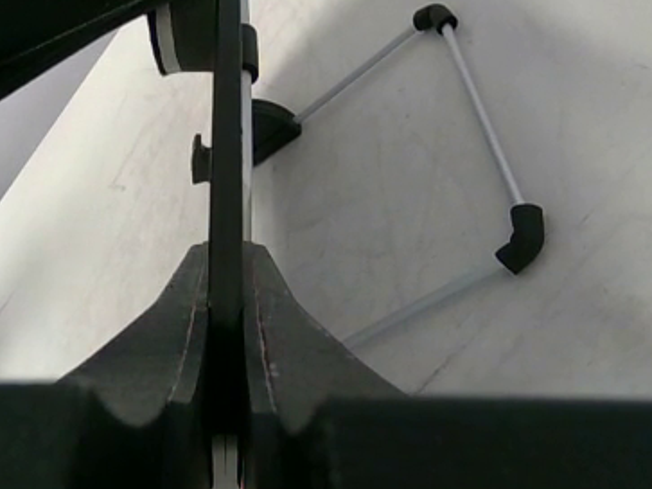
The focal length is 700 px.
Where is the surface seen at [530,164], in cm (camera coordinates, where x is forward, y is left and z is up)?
(28.1, -7.8, 3.1)

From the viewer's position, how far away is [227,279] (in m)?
0.112

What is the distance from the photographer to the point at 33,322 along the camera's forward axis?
56.2cm

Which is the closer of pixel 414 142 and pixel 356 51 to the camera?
pixel 414 142

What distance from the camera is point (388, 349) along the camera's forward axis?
0.293 m

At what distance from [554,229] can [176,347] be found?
0.201 m

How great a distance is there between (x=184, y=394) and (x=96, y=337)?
0.427 m

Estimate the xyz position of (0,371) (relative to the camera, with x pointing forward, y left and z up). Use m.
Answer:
(0.569, 0.273, -0.108)

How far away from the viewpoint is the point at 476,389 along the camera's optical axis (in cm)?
25.9

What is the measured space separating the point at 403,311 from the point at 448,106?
0.098 metres

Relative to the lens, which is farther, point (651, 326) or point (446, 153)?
point (446, 153)

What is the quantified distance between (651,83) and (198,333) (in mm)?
222

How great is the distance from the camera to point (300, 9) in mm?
460

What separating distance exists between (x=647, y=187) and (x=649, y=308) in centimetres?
4.2

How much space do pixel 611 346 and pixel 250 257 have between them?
14.8 centimetres

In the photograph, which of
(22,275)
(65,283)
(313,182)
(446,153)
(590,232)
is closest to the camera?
(590,232)

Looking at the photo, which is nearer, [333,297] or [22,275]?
[333,297]

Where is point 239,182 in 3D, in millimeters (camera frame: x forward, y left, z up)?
(120, 15, 11)

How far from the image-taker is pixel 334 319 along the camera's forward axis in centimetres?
32.1

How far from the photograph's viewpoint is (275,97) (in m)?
0.434

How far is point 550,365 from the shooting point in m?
0.244

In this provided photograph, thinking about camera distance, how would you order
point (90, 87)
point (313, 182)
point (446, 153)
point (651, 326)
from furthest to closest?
point (90, 87), point (313, 182), point (446, 153), point (651, 326)

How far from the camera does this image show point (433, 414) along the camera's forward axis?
0.113 ft
